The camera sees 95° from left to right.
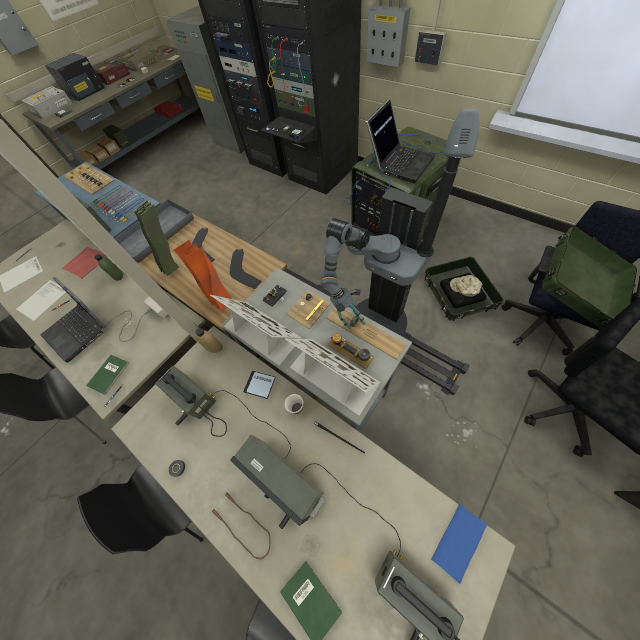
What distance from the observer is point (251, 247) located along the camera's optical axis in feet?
6.679

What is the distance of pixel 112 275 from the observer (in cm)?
199.6

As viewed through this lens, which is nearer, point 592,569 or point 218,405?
point 218,405

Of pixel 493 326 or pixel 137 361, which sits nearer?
pixel 137 361

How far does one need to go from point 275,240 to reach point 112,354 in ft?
6.372

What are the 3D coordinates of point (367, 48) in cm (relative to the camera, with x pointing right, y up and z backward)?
(43.3, 247.7, -264.3)

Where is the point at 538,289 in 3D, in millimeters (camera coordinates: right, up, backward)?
(1511, 211, -2003)

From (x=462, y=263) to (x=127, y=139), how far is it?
4.560 metres

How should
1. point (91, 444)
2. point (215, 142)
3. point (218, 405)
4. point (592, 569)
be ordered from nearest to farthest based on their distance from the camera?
point (218, 405) < point (592, 569) < point (91, 444) < point (215, 142)

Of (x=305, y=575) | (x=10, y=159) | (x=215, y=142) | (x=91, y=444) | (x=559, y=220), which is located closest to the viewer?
(x=10, y=159)

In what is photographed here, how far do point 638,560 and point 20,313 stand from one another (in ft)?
13.523

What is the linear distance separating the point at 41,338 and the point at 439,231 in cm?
341.8

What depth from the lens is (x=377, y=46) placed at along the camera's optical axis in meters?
2.585

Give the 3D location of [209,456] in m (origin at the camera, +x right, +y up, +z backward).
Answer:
(-0.540, -0.668, -1.417)

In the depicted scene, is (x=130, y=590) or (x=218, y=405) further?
(x=130, y=590)

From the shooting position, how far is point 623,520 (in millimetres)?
1734

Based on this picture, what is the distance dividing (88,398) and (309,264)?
205.2cm

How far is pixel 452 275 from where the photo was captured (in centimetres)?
272.3

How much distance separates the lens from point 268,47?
255.1cm

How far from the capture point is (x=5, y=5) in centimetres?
289.7

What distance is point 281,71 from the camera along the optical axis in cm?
264.5

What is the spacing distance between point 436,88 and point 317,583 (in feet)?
11.936

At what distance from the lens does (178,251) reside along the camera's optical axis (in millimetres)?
1572
